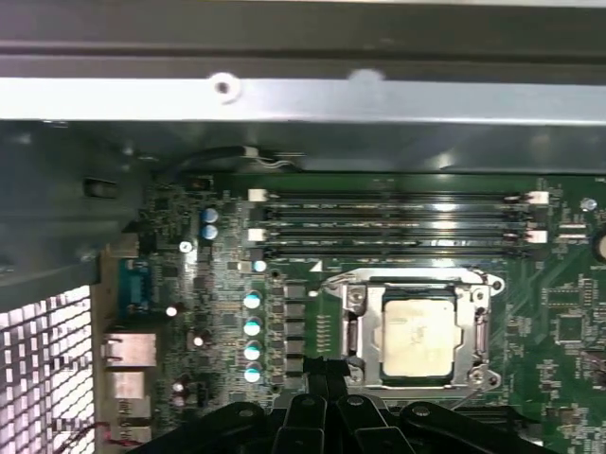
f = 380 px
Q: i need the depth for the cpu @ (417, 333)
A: Approx. 21.0 cm.
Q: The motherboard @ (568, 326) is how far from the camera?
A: Approx. 22.0 cm.
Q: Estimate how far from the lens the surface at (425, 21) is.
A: Approx. 6.0 cm.
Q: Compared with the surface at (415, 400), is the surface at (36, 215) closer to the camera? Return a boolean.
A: True
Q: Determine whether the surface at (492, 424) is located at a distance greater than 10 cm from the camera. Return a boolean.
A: True
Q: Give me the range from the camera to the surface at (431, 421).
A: Approx. 10.5 cm.
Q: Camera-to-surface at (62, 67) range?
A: Approx. 6.0 cm.
